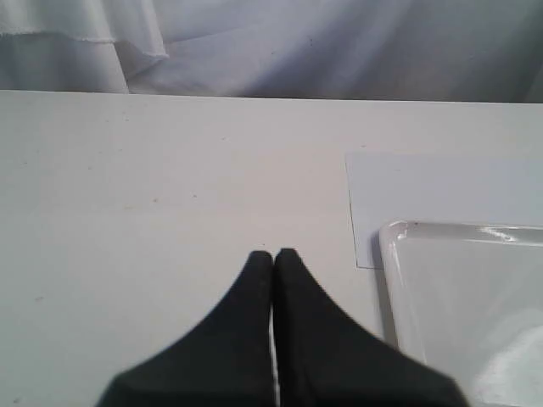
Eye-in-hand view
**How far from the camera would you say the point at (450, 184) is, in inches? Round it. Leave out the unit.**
19

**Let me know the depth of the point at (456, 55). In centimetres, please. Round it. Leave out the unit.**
83

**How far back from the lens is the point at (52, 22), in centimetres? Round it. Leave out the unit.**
78

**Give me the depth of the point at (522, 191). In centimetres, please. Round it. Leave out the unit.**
47

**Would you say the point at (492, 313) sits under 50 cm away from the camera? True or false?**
True.

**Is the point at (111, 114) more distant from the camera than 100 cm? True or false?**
False.

